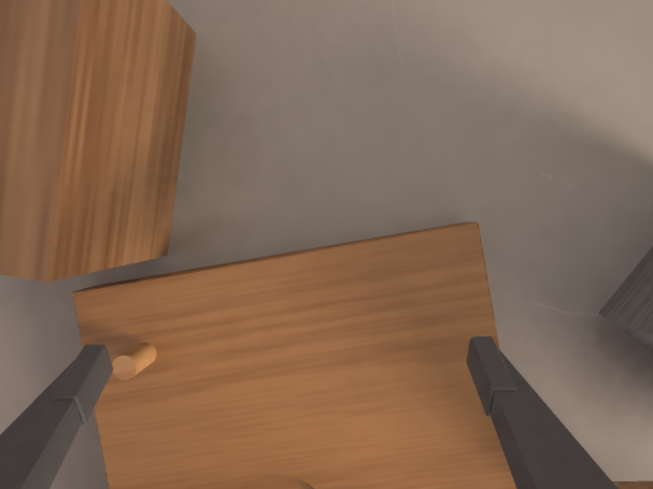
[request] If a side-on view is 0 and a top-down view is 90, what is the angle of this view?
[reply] 85°.
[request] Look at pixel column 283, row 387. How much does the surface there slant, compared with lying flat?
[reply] 0°.
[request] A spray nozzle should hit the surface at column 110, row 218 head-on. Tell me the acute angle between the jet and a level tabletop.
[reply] 0°.
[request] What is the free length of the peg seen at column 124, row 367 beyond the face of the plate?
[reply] 1.6 centimeters.
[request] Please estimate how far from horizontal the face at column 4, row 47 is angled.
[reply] 0°.
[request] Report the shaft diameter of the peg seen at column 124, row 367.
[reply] 0.8 centimeters.
